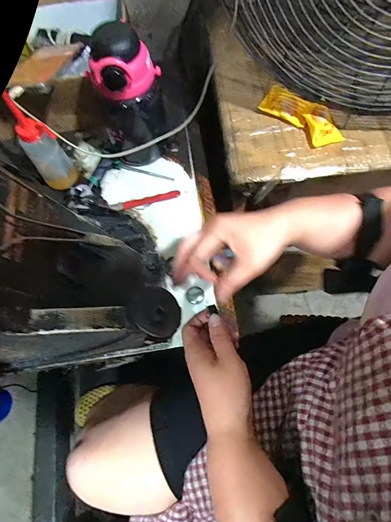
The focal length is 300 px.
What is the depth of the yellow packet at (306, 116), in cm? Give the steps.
Edge pixels: (270, 89), (343, 141)
Real size ≈ 13.8 cm
Size in pixels = √((343 − 270)² + (141 − 89)²) = 90 px
Distance = focal length × real size ÷ size in pixels = 300 × 13.8 ÷ 90 = 46.0 cm
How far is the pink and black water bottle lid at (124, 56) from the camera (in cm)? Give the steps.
Edge pixels: (122, 21), (122, 102)
Real size ≈ 10.1 cm
Size in pixels = 102 − 21 = 81 px
Distance = focal length × real size ÷ size in pixels = 300 × 10.1 ÷ 81 = 37.4 cm
